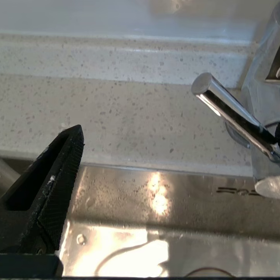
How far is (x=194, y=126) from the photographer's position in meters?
0.234

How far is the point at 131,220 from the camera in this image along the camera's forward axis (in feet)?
1.208

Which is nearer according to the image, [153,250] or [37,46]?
[37,46]

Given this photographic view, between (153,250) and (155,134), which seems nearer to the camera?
(155,134)

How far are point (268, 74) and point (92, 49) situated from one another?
16.3 centimetres

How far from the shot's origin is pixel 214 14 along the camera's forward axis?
0.679 ft

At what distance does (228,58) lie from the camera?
0.229 meters

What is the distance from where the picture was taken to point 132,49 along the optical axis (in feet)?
0.783

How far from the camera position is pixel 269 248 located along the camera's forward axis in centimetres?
35.6

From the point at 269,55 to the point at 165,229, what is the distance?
29.8 cm

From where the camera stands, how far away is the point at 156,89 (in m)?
0.265

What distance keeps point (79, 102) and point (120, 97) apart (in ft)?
0.138

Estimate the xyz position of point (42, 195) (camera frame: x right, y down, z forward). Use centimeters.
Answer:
(-3.1, 1.8, 8.2)

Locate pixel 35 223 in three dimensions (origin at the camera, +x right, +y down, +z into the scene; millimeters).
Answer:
(-30, 24, 74)

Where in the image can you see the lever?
[231,110]

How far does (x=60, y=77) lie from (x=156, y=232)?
255 mm

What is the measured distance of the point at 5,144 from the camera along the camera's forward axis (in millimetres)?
247
